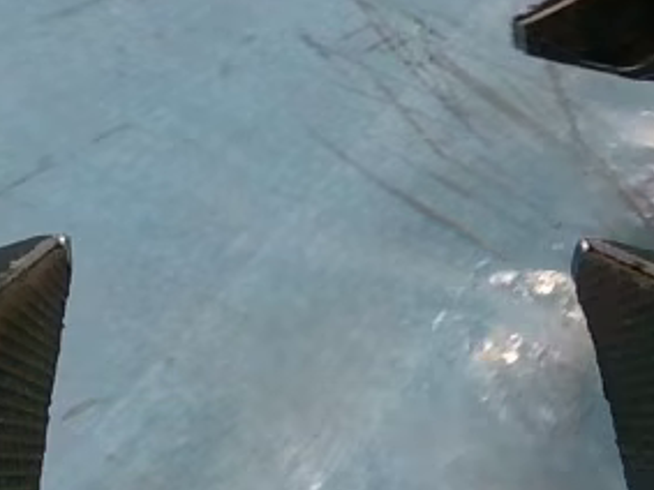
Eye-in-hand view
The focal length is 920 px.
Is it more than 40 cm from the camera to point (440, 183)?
Nope
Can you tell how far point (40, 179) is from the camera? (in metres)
Approx. 0.190 m
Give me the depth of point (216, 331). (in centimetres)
Approx. 16.5 cm
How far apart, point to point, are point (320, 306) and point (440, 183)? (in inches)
Approx. 1.8 in
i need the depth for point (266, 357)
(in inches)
Approx. 6.4 in
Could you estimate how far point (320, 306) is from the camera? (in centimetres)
Approx. 17.2 cm
